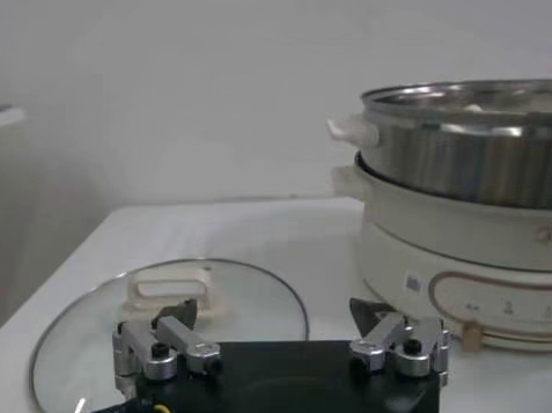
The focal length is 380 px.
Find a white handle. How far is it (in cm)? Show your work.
Position in the image: (352, 131)
Opposite edges: (329, 131), (377, 131)
Size in the image = 377 - 329 = 48 px
Actual size: about 4.8 cm
Depth = focal length * actual size / size in the image = 380 * 4.8 / 48 = 38.0 cm
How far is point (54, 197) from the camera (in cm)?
76.3
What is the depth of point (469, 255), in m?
0.328
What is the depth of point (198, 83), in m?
0.673
